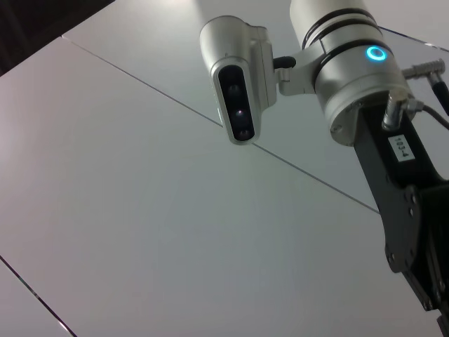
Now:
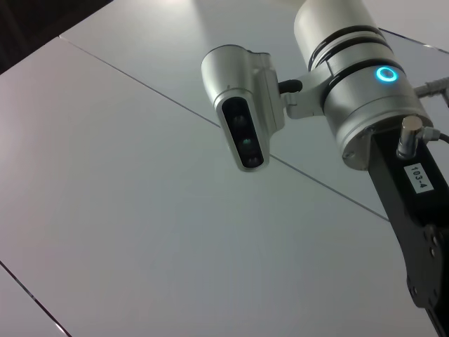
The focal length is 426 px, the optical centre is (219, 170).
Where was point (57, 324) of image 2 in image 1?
[60, 323]
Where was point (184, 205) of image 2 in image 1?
[186, 203]
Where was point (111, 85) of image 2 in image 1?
[113, 84]
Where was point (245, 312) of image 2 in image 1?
[246, 310]
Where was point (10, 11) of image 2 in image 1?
[13, 12]
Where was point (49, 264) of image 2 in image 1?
[52, 262]
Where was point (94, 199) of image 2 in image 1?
[96, 198]
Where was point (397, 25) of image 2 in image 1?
[398, 23]
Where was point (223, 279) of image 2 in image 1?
[224, 276]
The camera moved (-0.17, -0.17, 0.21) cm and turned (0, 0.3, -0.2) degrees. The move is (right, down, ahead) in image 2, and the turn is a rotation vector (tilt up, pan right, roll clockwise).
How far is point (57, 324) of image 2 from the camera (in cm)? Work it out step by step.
In image 1: (60, 323)
Lens distortion: small
Corrected for the turn = (60, 323) rotated by (0, -0.3, 0.2) degrees = (57, 323)
Disparity in y = 323 - 324 = -1 px, too small to triangulate
Estimated depth ≈ 54.8 cm
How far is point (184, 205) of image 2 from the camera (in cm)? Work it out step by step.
In image 1: (186, 203)
Lens distortion: small
Corrected for the turn = (186, 203) rotated by (0, -0.3, 0.2) degrees = (184, 203)
Disparity in y = 203 - 205 = -2 px, too small to triangulate
Estimated depth ≈ 64.8 cm
